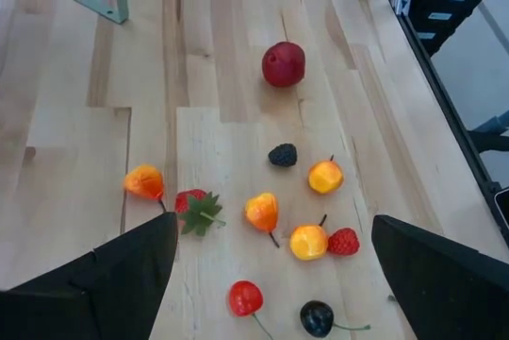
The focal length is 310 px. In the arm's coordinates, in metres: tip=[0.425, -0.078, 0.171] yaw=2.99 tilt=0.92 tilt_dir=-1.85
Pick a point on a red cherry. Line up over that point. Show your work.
Red cherry: pixel (244, 292)
Where the gripper would land: (233, 298)
Gap right in the picture ~ 0.008 m
Gap up in the picture ~ 0.003 m
Picture right, in the arm's axes = (cos(yaw), sin(yaw)) = (cos(2.99), sin(2.99)) = (-0.989, 0.151)
Picture up, in the arm's axes = (-sin(yaw), cos(yaw)) = (-0.151, -0.989)
Move = gap right * picture right + gap up * picture up = 0.008 * (-0.989, 0.151) + 0.003 * (-0.151, -0.989) = (-0.008, -0.002) m
Goal = tip + move = (0.425, -0.078) + (-0.008, -0.002) = (0.417, -0.080) m
Length of the move = sqrt((-0.008)**2 + (-0.002)**2) = 0.008 m
Lined up before the move (within 0.02 m)? 0.008 < 0.02, so yes
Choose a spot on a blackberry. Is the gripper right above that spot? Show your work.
Blackberry: pixel (282, 155)
Where the gripper would land: (233, 298)
Gap right in the picture ~ 0.042 m
Gap up in the picture ~ 0.124 m
Picture right, in the arm's axes = (cos(yaw), sin(yaw)) = (cos(2.99), sin(2.99)) = (-0.989, 0.151)
Picture up, in the arm's axes = (-sin(yaw), cos(yaw)) = (-0.151, -0.989)
Move = gap right * picture right + gap up * picture up = 0.042 * (-0.989, 0.151) + 0.124 * (-0.151, -0.989) = (-0.060, -0.116) m
Goal = tip + move = (0.425, -0.078) + (-0.060, -0.116) = (0.365, -0.194) m
Length of the move = sqrt((-0.060)**2 + (-0.116)**2) = 0.131 m
Lined up (within 0.02 m)? 0.131 >= 0.02, so no
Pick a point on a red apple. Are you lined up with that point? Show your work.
Red apple: pixel (285, 56)
Where the gripper would land: (233, 298)
Gap right in the picture ~ 0.042 m
Gap up in the picture ~ 0.223 m
Picture right, in the arm's axes = (cos(yaw), sin(yaw)) = (cos(2.99), sin(2.99)) = (-0.989, 0.151)
Picture up, in the arm's axes = (-sin(yaw), cos(yaw)) = (-0.151, -0.989)
Move = gap right * picture right + gap up * picture up = 0.042 * (-0.989, 0.151) + 0.223 * (-0.151, -0.989) = (-0.075, -0.214) m
Goal = tip + move = (0.425, -0.078) + (-0.075, -0.214) = (0.350, -0.292) m
Length of the move = sqrt((-0.075)**2 + (-0.214)**2) = 0.227 m
Lined up (within 0.02 m)? 0.227 >= 0.02, so no
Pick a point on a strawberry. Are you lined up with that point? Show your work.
Strawberry: pixel (343, 242)
Where the gripper would land: (233, 298)
Gap right in the picture ~ 0.091 m
Gap up in the picture ~ 0.045 m
Picture right, in the arm's axes = (cos(yaw), sin(yaw)) = (cos(2.99), sin(2.99)) = (-0.989, 0.151)
Picture up, in the arm's axes = (-sin(yaw), cos(yaw)) = (-0.151, -0.989)
Move = gap right * picture right + gap up * picture up = 0.091 * (-0.989, 0.151) + 0.045 * (-0.151, -0.989) = (-0.097, -0.031) m
Goal = tip + move = (0.425, -0.078) + (-0.097, -0.031) = (0.328, -0.109) m
Length of the move = sqrt((-0.097)**2 + (-0.031)**2) = 0.102 m
Lined up (within 0.02 m)? 0.102 >= 0.02, so no
